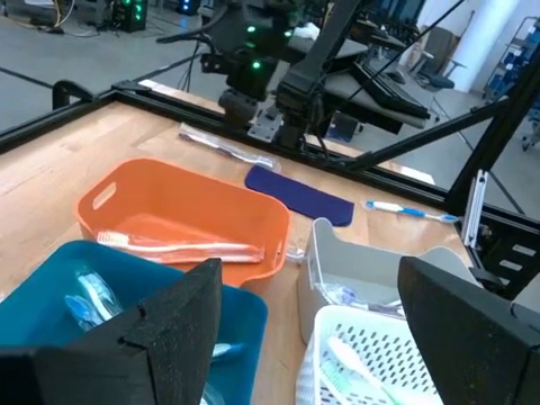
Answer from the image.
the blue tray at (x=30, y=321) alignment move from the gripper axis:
Left by 20.0 cm, down by 12.4 cm
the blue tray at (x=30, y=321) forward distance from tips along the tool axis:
13.6 cm
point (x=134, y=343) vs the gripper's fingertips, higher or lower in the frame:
Lower
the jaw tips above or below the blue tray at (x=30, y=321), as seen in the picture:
Above
